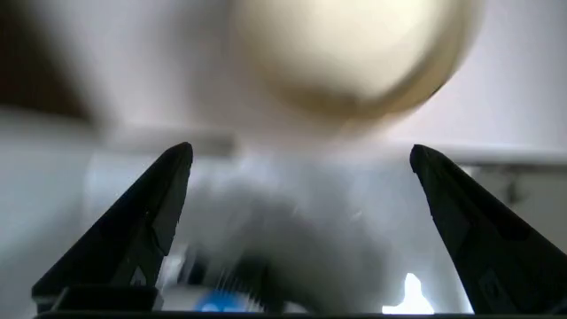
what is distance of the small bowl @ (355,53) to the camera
about 9.2 inches
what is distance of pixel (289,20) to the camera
about 9.7 inches
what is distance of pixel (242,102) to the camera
about 9.9 inches
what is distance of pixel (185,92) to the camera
about 10.2 inches
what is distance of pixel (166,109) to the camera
about 10.1 inches
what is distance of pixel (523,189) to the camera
about 13.6 inches
